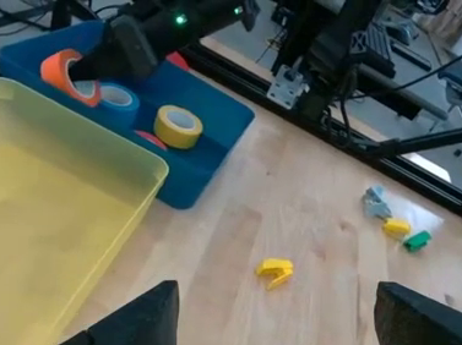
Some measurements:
Scanning the gripper left-to-right across the camera view, does it line up with the blue roll near (118, 105) before or after crossing where it is now?
Answer:
Before.
Should a planner that only sees the left half of the picture be able to grasp the blue roll near (118, 105)?
Answer:
Yes.
If the orange tape roll near (82, 89) is handed over to where the yellow roll near (178, 124) sits, which way does it travel in the image, left or right?
Answer:
Right.
If someone wants to set a spoon beside the orange tape roll near (82, 89) on the side opposite the gripper, which side, left or right, in the camera's view should they use?
Answer:
Left.
